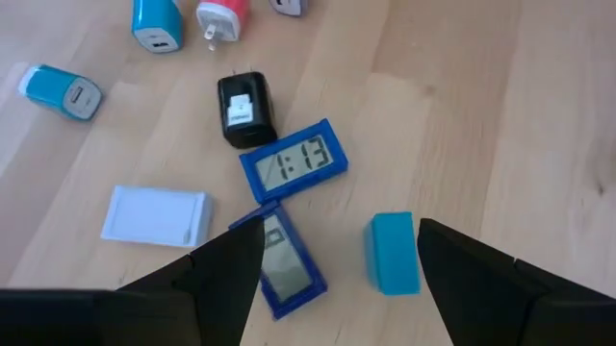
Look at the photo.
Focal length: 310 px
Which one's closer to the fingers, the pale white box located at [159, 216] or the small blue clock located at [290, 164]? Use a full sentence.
Among the pale white box and the small blue clock located at [290, 164], the end effector's fingertips are closer to the small blue clock.
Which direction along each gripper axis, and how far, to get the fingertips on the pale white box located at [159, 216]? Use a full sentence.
The fingertips will meet the pale white box located at [159, 216] after a gripper-frame move of 105 mm to the left, 34 mm down and 76 mm forward.
